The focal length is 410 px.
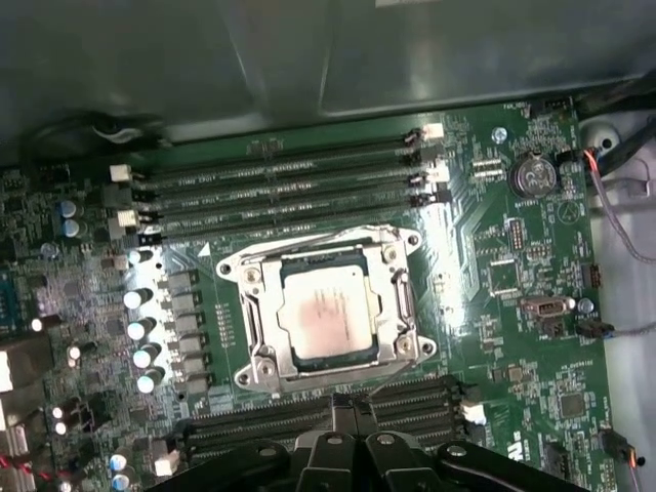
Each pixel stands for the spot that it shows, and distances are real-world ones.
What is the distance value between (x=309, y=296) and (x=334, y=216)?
0.135ft

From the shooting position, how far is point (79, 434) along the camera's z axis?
197mm

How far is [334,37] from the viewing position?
119 mm

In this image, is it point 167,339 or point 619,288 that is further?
point 619,288

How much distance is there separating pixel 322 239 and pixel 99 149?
0.370 ft

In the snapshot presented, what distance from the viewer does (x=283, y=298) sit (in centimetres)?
19.6

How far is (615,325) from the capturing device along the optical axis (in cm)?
22.9

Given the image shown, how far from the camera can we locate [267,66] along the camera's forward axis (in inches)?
5.28

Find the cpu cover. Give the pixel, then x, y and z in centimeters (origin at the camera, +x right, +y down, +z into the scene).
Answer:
[270,309], at (-2.8, 2.8, 19.6)

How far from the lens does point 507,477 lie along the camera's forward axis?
9.2 cm

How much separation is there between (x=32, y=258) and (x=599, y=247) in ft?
0.978

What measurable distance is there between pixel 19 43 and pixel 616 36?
193 mm

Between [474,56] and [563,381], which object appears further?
[563,381]

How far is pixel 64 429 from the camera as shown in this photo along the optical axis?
0.610 ft

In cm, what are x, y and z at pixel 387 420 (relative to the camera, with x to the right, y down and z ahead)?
(3.0, 8.5, 20.2)

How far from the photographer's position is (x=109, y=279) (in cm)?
19.7

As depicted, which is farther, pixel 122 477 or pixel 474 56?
pixel 122 477

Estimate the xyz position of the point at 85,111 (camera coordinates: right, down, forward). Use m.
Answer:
(-0.091, -0.052, 0.151)
